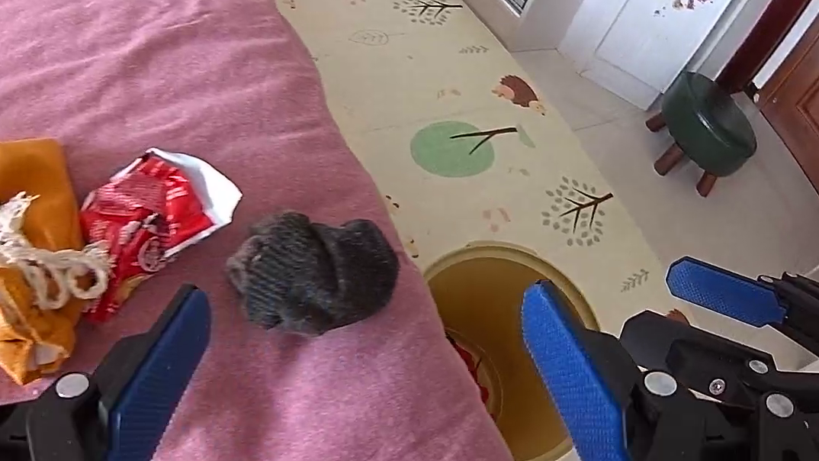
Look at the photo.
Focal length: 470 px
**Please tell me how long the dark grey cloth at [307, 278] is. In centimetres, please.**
7 cm

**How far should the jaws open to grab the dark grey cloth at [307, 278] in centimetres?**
5 cm

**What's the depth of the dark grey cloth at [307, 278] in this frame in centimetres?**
18 cm

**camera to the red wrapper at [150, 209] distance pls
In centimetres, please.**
20 cm

